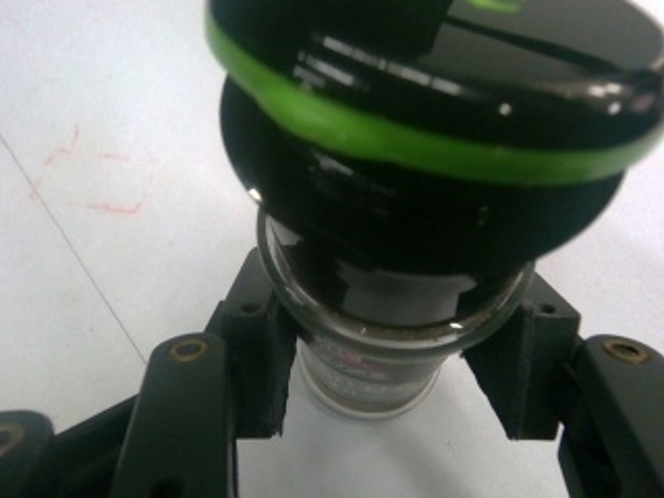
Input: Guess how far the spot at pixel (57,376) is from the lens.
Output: 13.6 cm
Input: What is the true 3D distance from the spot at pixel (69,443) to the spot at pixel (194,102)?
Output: 15.3 cm
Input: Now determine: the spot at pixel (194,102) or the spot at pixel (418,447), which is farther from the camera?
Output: the spot at pixel (194,102)
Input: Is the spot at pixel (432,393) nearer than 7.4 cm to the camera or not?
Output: no
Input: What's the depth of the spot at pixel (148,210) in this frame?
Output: 16.2 cm
